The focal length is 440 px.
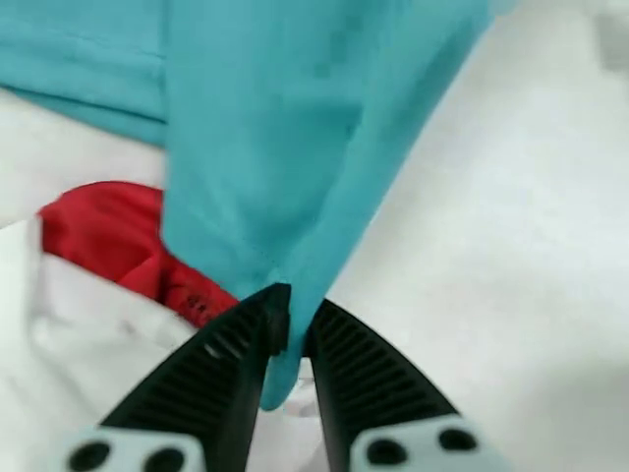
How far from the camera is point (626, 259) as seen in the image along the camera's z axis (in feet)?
0.476

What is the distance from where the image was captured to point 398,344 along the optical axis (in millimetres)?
172

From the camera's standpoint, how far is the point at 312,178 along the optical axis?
0.466 ft

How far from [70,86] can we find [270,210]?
79mm

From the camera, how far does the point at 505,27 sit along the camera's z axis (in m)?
0.126

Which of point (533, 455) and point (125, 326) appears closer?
point (125, 326)

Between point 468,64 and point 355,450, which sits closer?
point 355,450

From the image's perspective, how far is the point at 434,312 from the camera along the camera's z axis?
0.165 m

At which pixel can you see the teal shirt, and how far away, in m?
(296, 129), 0.139 m

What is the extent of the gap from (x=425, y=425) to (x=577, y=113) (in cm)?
10.5

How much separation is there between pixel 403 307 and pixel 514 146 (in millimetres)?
68

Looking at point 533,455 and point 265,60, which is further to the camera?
point 533,455

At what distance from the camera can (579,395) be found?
16.8 cm

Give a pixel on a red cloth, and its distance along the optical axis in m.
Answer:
(109,237), 0.154 m

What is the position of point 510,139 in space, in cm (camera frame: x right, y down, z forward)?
(6.1, -3.0, 13.7)

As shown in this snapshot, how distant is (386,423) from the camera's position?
0.265 ft

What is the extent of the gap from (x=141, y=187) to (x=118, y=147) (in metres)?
0.019

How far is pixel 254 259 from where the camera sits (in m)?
0.150

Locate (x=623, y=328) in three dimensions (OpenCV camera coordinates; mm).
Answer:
(108, 32, 155)
